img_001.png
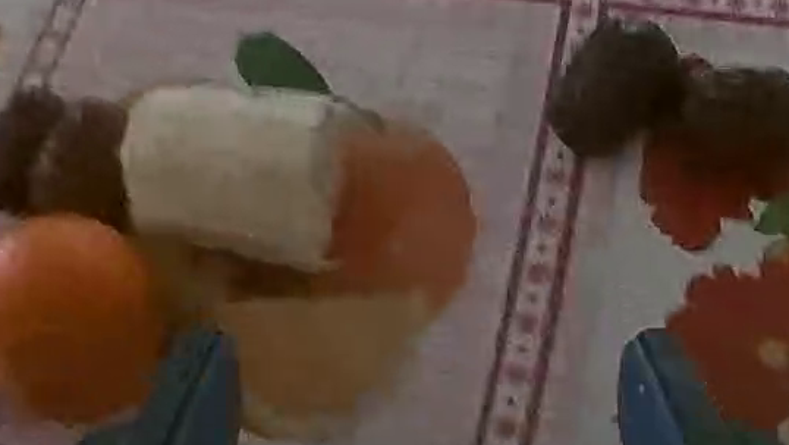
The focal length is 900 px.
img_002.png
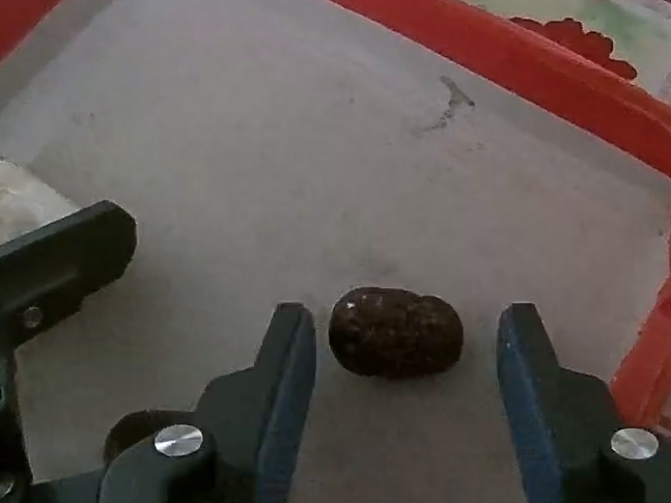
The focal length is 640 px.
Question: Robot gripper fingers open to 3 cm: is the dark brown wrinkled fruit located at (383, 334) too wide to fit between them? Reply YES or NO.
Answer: NO

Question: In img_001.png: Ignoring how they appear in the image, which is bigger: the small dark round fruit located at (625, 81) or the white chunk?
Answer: the white chunk

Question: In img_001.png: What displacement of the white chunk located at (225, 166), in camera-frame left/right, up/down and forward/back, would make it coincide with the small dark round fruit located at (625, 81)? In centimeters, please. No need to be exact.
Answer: right 7 cm; up 1 cm; forward 1 cm

